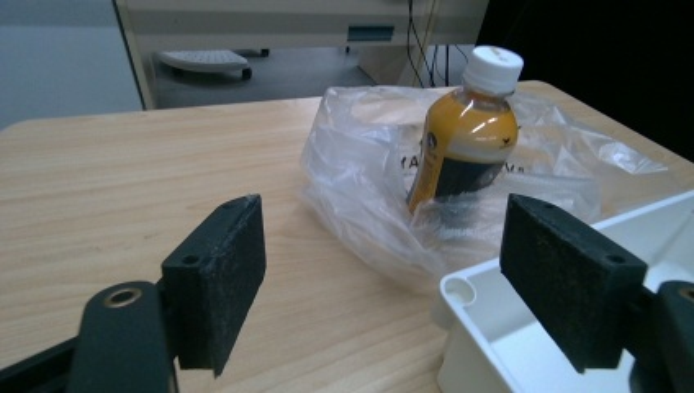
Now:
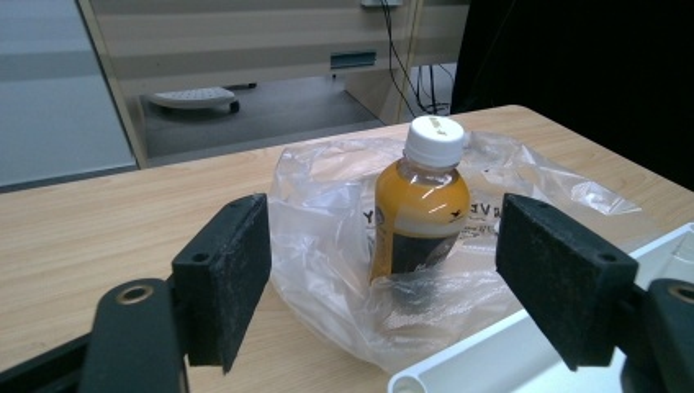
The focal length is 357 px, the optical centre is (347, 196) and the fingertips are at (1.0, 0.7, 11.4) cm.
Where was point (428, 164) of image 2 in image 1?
[485, 89]
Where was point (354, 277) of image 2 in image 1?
[398, 203]
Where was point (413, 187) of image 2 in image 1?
[468, 112]
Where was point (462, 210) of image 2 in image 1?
[511, 138]
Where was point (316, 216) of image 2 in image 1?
[365, 145]
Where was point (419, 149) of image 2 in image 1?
[480, 73]
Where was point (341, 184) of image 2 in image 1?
[379, 127]
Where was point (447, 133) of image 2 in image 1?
[508, 59]
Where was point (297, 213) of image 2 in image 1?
[346, 140]
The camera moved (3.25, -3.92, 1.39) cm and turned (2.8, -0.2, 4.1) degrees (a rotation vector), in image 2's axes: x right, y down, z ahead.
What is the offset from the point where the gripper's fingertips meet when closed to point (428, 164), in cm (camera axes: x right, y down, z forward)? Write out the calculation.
Same point in image 1: (485, 89)
Lens distortion: small
Corrected for the turn = (485, 89) rotated by (-2.8, 0.2, -4.1) degrees = (477, 98)
Disparity in y = 98 - 164 = -66 px
Pixels from centre = 98 - 196 = -98 px
Depth = (focal length × move down - pixels from centre × move ahead) / disparity = (357 × (-3.92) - (-98) × 1.39) / (-66) = (-1399.44 - (-136.22)) / (-66) = -1263.22 / (-66) = 19.1 cm
Right of the camera = (x - centre x) × depth / focal length = (428 - 347) × 19.1 / 357 = 4.3 cm
Down from the camera = (y - centre y) × depth / focal length = (164 - 196) × 19.1 / 357 = -1.7 cm
From the fingertips = (right, down, depth) - fingertips = (4.3, -1.7, 19.1) - (1.0, 0.7, 11.4) = (3.3, -2.4, 7.7) cm
Between the fingers? no
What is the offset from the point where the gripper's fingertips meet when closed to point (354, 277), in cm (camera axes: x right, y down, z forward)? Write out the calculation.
Same point in image 1: (398, 203)
Lens distortion: small
Corrected for the turn = (398, 203) rotated by (-2.8, 0.2, -4.1) degrees = (400, 217)
Disparity in y = 217 - 277 = -60 px
Pixels from centre = 217 - 196 = 21 px
Depth = (focal length × move down - pixels from centre × move ahead) / disparity = (357 × (-3.92) - 21 × 1.39) / (-60) = (-1399.44 - 29.19) / (-60) = -1428.63 / (-60) = 23.8 cm
Right of the camera = (x - centre x) × depth / focal length = (354 - 347) × 23.8 / 357 = 0.5 cm
Down from the camera = (y - centre y) × depth / focal length = (277 - 196) × 23.8 / 357 = 5.4 cm
From the fingertips = (right, down, depth) - fingertips = (0.5, 5.4, 23.8) - (1.0, 0.7, 11.4) = (-0.5, 4.7, 12.4) cm
Between the fingers? no
